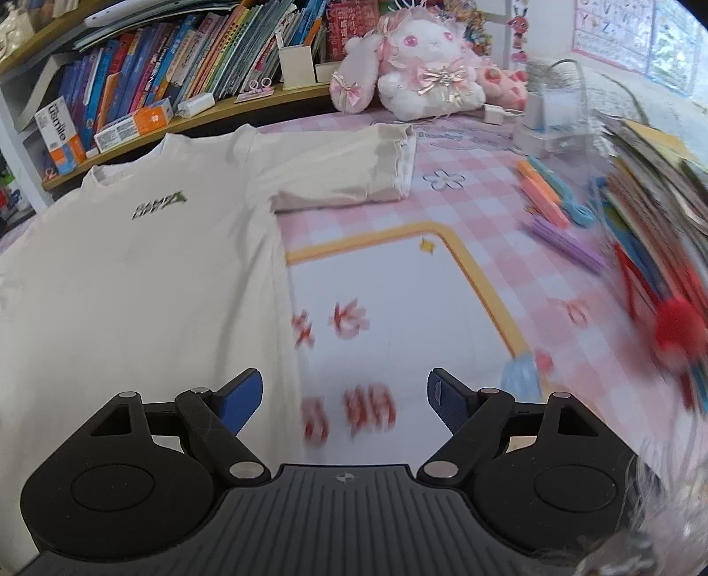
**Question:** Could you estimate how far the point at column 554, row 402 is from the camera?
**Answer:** roughly 76mm

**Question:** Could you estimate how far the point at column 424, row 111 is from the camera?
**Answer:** roughly 389mm

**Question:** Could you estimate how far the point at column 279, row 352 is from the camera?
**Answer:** roughly 204mm

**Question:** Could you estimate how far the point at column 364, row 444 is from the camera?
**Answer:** roughly 164mm

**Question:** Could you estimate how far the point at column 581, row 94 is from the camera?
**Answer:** roughly 285mm

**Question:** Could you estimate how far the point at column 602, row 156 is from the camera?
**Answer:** roughly 343mm

